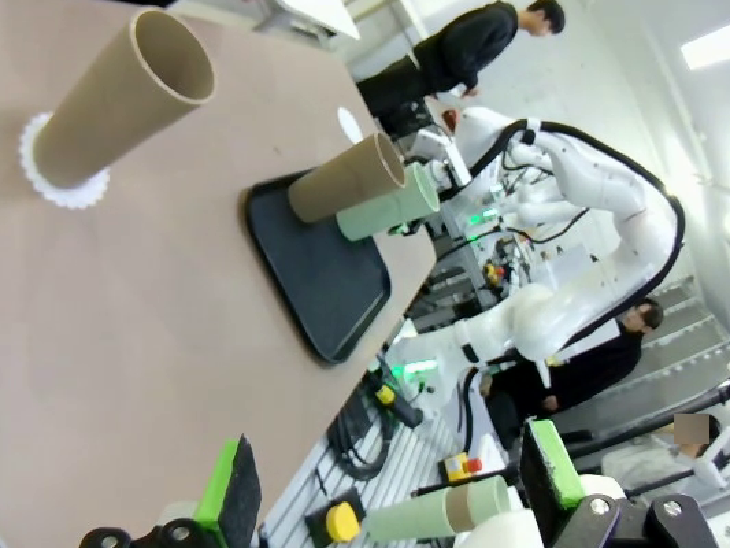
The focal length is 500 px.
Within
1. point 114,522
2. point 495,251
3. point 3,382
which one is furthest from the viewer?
point 495,251

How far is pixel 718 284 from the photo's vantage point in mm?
4136

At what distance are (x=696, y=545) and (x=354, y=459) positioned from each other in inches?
33.52

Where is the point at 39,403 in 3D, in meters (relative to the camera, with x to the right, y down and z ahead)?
(-0.231, 0.093, 0.294)

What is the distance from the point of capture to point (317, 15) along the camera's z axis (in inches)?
48.60

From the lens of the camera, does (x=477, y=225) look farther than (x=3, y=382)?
Yes

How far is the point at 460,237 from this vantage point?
2.53m

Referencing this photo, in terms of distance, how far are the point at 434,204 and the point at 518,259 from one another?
7.672 feet

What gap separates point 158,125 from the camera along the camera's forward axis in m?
0.33

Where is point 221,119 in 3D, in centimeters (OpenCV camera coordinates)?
(-19.4, -20.8, 63.6)

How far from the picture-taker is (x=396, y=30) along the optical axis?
383.8 cm

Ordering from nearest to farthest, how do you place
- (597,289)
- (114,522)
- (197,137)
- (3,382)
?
(3,382), (114,522), (197,137), (597,289)

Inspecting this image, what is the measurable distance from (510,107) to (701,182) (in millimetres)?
2345

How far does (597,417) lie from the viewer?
153.35 inches

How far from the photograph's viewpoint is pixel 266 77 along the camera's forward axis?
0.81 metres

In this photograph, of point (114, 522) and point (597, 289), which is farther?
point (597, 289)

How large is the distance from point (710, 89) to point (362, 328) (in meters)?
3.73

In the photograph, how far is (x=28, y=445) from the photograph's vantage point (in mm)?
273

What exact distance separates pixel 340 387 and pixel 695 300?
5.36 meters

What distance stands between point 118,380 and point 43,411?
0.08 meters

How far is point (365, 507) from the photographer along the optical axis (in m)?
0.85

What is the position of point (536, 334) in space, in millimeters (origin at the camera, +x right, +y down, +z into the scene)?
(366, 131, 1024)

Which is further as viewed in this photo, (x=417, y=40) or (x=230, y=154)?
(x=417, y=40)
